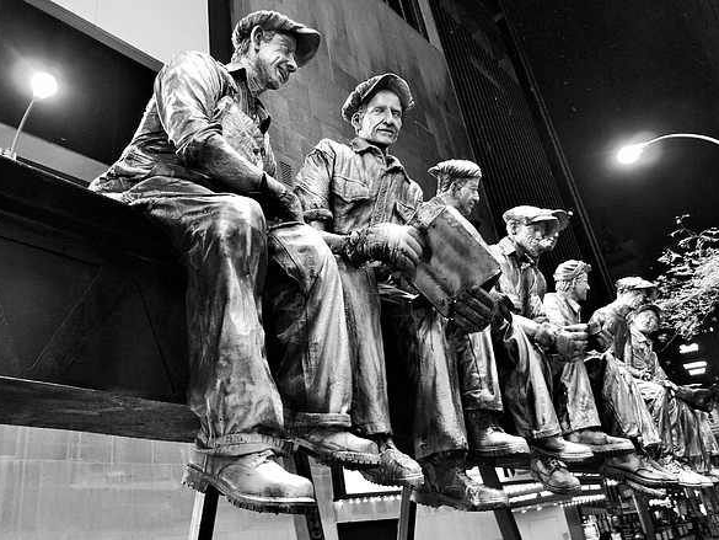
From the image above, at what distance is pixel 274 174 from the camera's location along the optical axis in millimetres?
2842

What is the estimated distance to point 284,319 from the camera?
2080 millimetres

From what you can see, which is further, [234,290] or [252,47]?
[252,47]

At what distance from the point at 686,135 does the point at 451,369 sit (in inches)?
324

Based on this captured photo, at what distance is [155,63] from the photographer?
17.7 feet

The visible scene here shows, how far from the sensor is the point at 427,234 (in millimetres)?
2387

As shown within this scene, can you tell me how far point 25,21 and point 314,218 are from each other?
3.56 meters

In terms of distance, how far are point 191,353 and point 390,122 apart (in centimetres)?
197

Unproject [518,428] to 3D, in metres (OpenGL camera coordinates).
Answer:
(0.96, -0.96, -3.52)

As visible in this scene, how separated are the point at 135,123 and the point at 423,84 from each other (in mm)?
7405

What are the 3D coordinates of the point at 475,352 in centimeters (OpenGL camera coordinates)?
(59, -42, -298)

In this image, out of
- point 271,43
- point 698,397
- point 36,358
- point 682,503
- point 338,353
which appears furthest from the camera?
point 682,503

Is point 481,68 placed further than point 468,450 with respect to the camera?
Yes

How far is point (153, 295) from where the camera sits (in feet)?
6.48

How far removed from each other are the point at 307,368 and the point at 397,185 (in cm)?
158

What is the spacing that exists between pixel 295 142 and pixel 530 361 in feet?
13.9

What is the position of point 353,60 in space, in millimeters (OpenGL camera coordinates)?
(-94, 3206, -8977)

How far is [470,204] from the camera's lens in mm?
3411

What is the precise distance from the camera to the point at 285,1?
7.79 metres

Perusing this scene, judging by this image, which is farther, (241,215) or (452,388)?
(452,388)

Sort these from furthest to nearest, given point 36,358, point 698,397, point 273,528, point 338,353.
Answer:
1. point 698,397
2. point 273,528
3. point 338,353
4. point 36,358

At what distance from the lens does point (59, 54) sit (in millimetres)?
4888

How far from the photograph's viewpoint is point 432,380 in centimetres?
256
